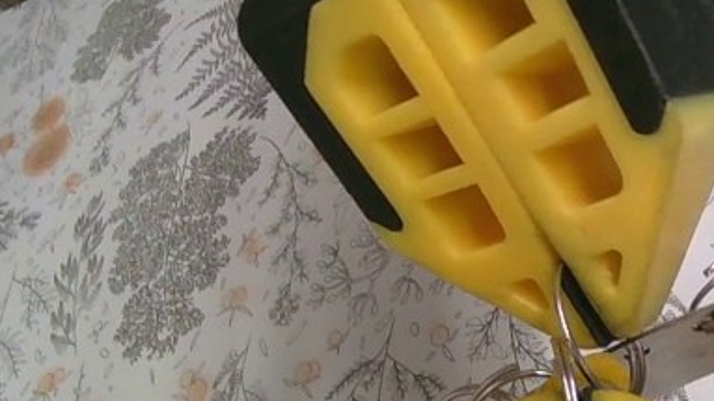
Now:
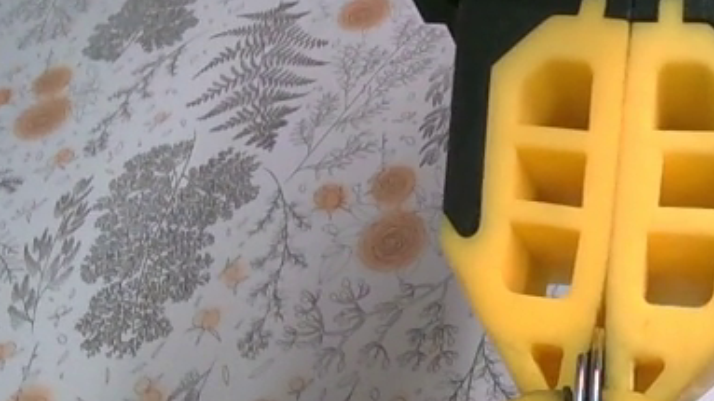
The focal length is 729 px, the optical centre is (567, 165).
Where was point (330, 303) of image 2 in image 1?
[352, 250]
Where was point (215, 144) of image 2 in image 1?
[209, 128]
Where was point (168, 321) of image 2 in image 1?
[199, 310]
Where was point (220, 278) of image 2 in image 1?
[240, 255]
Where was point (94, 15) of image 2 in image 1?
[74, 41]
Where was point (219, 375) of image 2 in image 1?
[257, 350]
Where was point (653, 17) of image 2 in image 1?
moved
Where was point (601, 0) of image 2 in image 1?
moved
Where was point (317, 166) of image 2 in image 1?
hidden
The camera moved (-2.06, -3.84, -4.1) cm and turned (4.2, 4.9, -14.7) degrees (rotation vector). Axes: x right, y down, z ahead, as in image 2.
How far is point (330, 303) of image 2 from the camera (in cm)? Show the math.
Same point in image 1: (352, 250)
Lens distortion: small
Without the rotation = (352, 250) rotated by (-4.2, -4.9, 14.7) degrees = (258, 240)
Parallax in x = 258 - 330 = -72 px
Pixels from centre = 258 - 567 = -309 px
Depth = (focal length * move right - pixels from centre * move ahead) / parallax = (729 * (-2.06) - (-309) * (-4.1)) / (-72) = (-1501.74 - 1266.9) / (-72) = -2768.64 / (-72) = 38.5 cm
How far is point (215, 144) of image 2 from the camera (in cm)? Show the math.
Same point in image 1: (209, 128)
Lens distortion: small
Without the rotation = (209, 128) rotated by (-4.2, -4.9, 14.7) degrees = (147, 79)
Parallax in x = 147 - 215 = -68 px
Pixels from centre = 147 - 567 = -420 px
Depth = (focal length * move right - pixels from centre * move ahead) / parallax = (729 * (-2.06) - (-420) * (-4.1)) / (-68) = (-1501.74 - 1722) / (-68) = -3223.74 / (-68) = 47.4 cm
